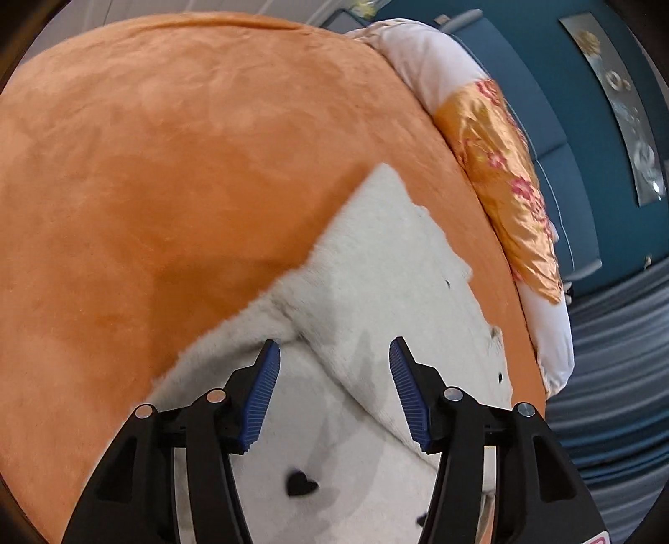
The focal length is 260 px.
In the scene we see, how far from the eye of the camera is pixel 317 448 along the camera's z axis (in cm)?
13.4

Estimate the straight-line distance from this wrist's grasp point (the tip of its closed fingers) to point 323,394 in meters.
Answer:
0.039

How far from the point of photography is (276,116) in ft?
0.645

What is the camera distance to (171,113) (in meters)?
0.128

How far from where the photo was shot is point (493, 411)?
0.224ft

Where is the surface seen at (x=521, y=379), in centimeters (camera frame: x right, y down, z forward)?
(50.9, 26.8, 54.2)

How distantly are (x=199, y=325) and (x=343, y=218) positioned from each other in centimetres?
13.2

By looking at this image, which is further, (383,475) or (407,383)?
(383,475)

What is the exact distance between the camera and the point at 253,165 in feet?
0.552

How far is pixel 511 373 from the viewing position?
1.536 feet

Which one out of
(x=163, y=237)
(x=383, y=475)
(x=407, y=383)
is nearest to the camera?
(x=407, y=383)

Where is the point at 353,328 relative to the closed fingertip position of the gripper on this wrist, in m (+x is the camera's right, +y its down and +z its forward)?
(0.012, -0.004, 0.042)

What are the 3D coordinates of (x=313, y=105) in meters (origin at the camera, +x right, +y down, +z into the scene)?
(-0.025, -0.197, 0.242)

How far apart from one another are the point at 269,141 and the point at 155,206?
0.363ft

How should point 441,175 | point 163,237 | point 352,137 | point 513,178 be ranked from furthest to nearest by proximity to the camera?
point 513,178
point 441,175
point 352,137
point 163,237

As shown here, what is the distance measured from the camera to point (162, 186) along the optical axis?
0.119m

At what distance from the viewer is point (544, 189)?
3.814 feet

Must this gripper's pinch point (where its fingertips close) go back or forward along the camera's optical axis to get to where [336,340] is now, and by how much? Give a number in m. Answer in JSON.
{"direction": "forward", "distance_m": 0.031}

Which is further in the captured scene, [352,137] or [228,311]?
[352,137]

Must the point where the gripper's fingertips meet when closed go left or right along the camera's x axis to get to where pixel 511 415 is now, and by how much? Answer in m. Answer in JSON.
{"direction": "right", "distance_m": 0.057}

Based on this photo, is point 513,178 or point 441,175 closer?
point 441,175

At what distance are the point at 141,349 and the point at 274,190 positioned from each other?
13.5 cm

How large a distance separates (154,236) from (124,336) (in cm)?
5.5

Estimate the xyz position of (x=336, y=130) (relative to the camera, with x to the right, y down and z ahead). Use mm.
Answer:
(1, -168, 255)

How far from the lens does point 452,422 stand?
0.215 feet

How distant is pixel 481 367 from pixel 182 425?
355mm

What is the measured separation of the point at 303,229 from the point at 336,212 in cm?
4.3
